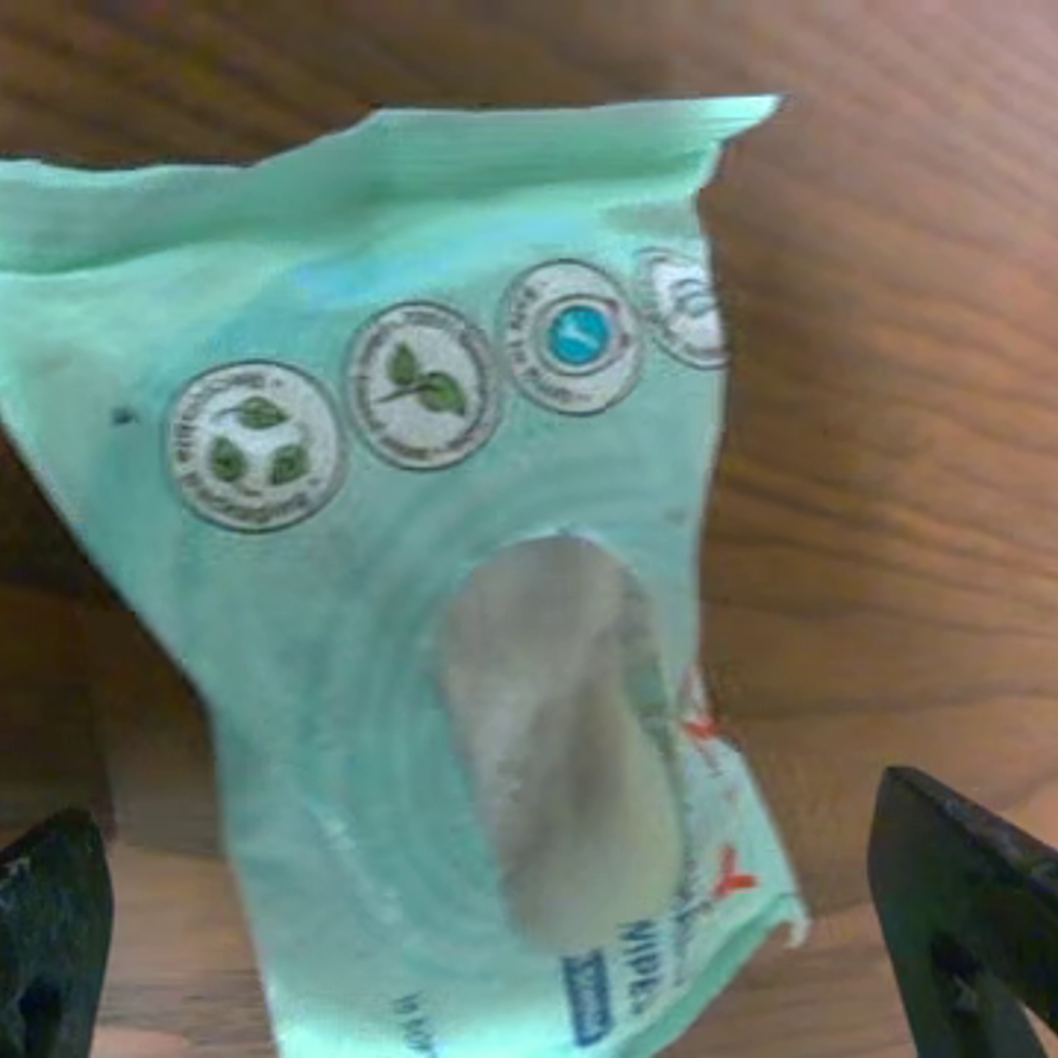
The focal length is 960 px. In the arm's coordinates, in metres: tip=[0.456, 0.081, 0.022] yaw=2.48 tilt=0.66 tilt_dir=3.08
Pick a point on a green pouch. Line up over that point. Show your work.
Green pouch: pixel (409, 501)
Where the gripper would land: (453, 874)
Offset right in the picture ~ -0.009 m
Offset up in the picture ~ 0.038 m
Picture right, in the arm's axes = (cos(yaw), sin(yaw)) = (cos(2.48), sin(2.48)) = (-0.789, 0.614)
Picture up, in the arm's axes = (-sin(yaw), cos(yaw)) = (-0.614, -0.789)
Move = offset right * picture right + offset up * picture up = -0.009 * (-0.789, 0.614) + 0.038 * (-0.614, -0.789) = (-0.016, -0.036) m
Target = tip + move = (0.456, 0.081) + (-0.016, -0.036) = (0.440, 0.045) m
Length of the move = sqrt((-0.016)**2 + (-0.036)**2) = 0.039 m
Lined up already (within 0.02 m)? 0.039 >= 0.02, so no
